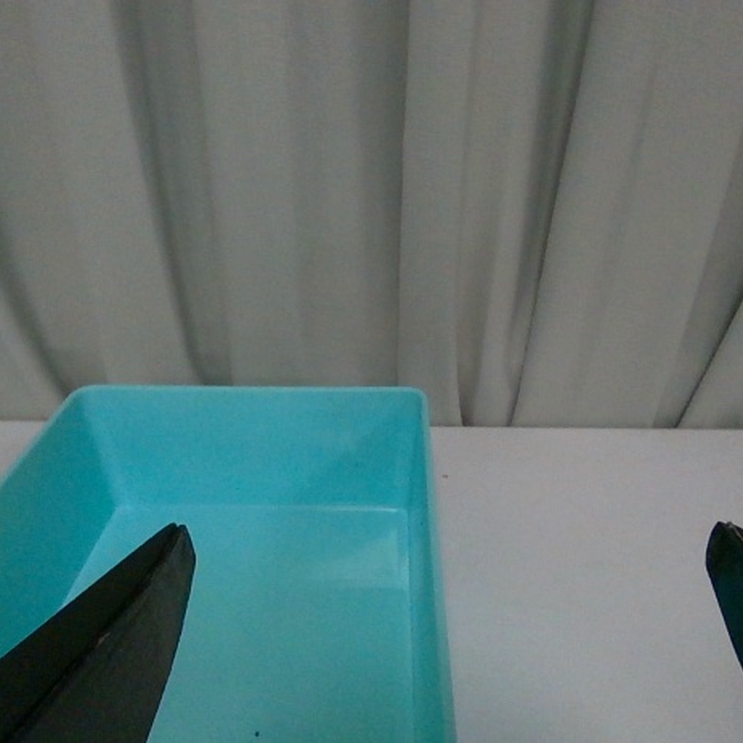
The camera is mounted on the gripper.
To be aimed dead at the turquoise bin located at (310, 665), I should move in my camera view down.
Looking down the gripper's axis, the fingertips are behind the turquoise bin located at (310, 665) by 6.3 in.
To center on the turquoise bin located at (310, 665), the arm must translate left.
